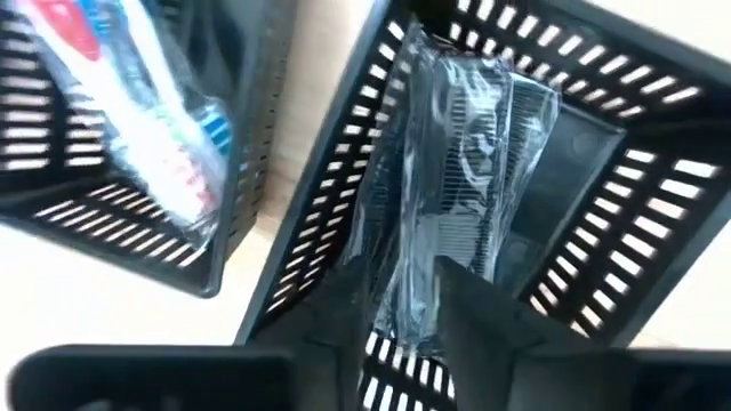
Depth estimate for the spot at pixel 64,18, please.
119 mm

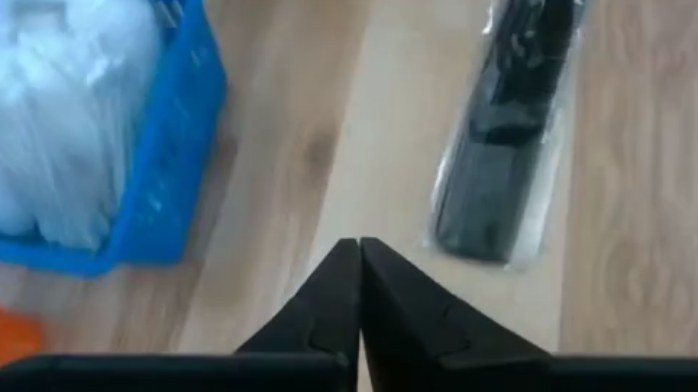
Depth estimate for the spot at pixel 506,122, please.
186 mm

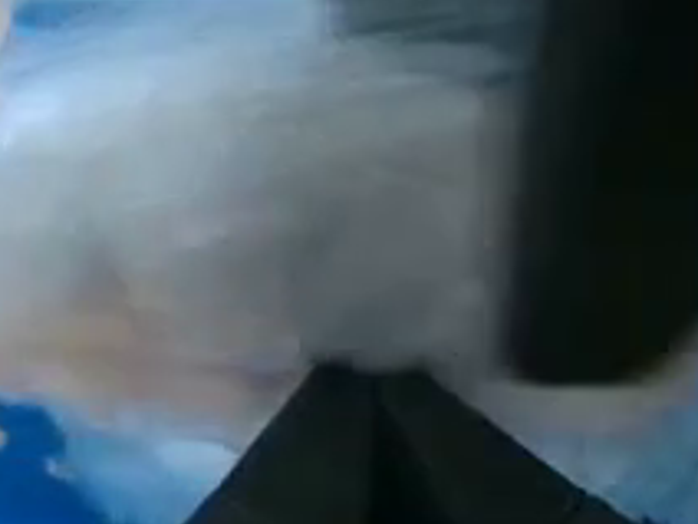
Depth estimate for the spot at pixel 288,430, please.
86 mm

